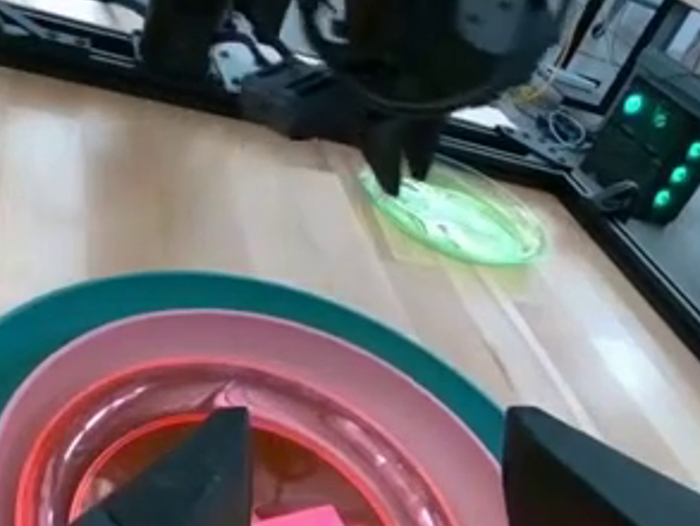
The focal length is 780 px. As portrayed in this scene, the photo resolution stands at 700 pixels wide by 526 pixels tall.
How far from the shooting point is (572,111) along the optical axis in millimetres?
4020

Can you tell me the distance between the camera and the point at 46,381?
10.10 inches

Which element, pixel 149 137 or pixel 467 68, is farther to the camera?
pixel 149 137

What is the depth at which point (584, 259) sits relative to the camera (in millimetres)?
636

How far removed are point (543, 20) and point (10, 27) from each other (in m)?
0.363

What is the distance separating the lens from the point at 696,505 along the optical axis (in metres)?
0.075

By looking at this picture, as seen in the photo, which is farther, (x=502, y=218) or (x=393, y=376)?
(x=502, y=218)

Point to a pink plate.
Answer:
(455, 457)

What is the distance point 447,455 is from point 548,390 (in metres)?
0.160

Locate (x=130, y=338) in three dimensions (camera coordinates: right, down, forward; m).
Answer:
(-0.084, 0.029, 0.290)

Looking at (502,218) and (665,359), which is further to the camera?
(502,218)

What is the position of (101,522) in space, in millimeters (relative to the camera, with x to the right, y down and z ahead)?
(-23, 24, 68)

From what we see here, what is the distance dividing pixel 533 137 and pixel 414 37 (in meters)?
0.435

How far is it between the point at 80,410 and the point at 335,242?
0.264 meters

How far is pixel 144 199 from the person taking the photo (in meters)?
0.456

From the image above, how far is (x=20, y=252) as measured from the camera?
0.373 metres

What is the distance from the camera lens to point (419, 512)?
289 millimetres

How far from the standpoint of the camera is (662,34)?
13.184ft
